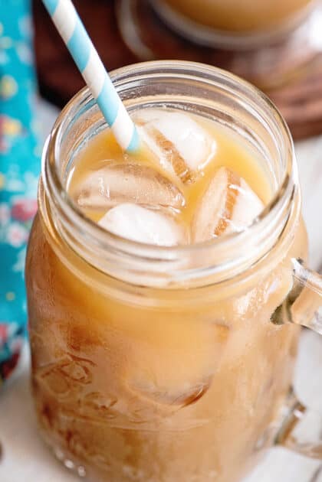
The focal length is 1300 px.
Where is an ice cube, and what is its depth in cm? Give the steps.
Location: (126, 187)
Edges: (77, 187), (179, 190)
Apparent size = √((179 - 77)² + (190 - 187)²) = 102 px
Actual size ≈ 3.0 cm
Distance = focal length × actual size / apparent size = 1300 × 3.0 / 102 = 38.2 cm
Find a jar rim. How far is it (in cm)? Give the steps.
Location: (172, 251)
Edges: (43, 161), (296, 182)
Apparent size = √((296 - 43)² + (182 - 161)²) = 254 px
Actual size ≈ 6.9 cm
Distance = focal length × actual size / apparent size = 1300 × 6.9 / 254 = 35.3 cm
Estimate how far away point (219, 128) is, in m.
0.397
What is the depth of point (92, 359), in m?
0.375
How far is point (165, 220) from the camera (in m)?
0.368
